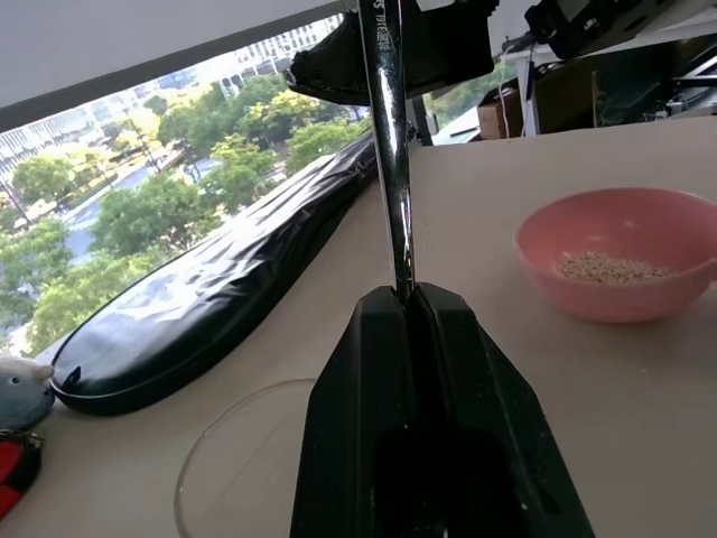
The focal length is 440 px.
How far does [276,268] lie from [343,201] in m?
0.16

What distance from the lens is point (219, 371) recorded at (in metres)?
0.40

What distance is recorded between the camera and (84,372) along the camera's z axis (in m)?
0.42

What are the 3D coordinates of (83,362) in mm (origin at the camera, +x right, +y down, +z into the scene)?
(-284, 97, 443)

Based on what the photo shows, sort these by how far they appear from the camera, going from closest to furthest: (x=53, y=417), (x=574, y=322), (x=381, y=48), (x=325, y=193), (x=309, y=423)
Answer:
(x=309, y=423), (x=381, y=48), (x=574, y=322), (x=53, y=417), (x=325, y=193)

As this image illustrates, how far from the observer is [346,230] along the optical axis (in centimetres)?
55.5

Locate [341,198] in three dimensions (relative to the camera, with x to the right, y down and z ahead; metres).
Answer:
(-0.030, -0.090, 0.594)

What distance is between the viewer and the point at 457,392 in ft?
0.20

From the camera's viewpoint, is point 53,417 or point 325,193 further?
point 325,193

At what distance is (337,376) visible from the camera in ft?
0.23

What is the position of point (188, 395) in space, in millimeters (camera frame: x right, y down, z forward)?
(-152, 112, 383)

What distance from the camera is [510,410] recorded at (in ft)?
0.20

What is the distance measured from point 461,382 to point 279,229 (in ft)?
1.54

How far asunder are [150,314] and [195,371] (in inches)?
4.97

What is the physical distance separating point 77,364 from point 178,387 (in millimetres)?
135

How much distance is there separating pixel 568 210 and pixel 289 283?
282 mm

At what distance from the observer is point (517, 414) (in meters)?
0.06

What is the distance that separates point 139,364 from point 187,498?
156 mm

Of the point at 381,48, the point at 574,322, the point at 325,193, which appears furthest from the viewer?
the point at 325,193

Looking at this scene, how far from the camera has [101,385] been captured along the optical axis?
394 mm

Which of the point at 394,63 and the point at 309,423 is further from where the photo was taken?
the point at 394,63

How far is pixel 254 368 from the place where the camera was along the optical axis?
0.39m
